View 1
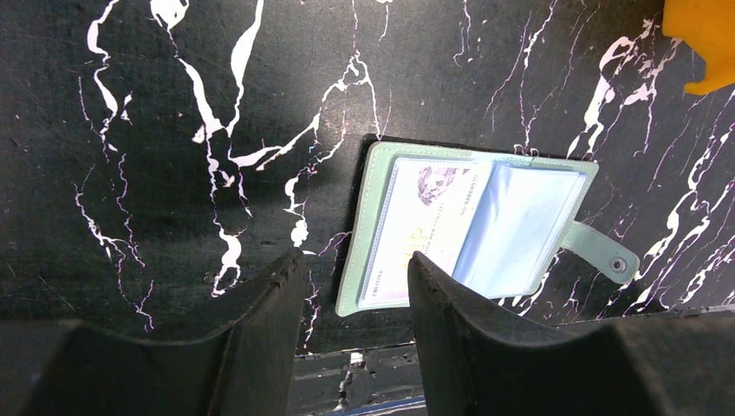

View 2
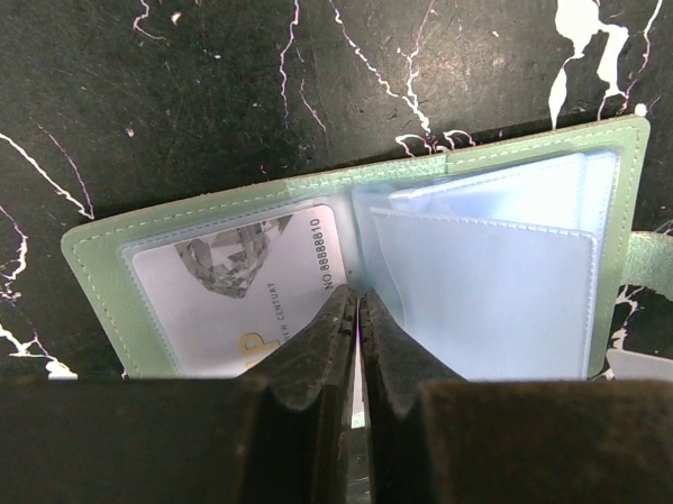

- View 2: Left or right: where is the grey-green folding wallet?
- Right.
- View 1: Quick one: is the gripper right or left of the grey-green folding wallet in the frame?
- Left.
